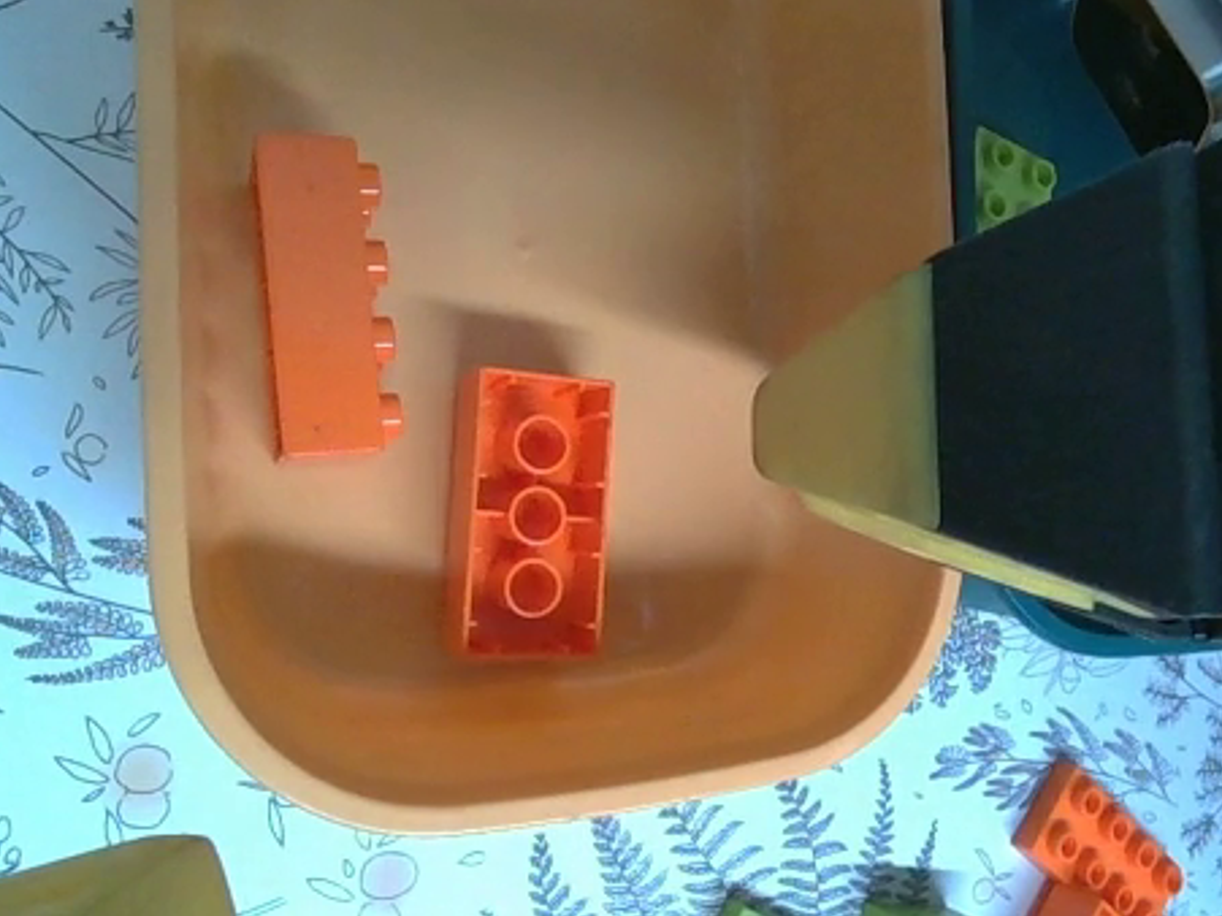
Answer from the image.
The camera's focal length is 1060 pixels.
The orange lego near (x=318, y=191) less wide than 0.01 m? no
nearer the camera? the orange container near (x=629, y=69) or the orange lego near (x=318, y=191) the orange lego
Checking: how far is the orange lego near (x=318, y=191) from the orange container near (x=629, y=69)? about 0.10 m
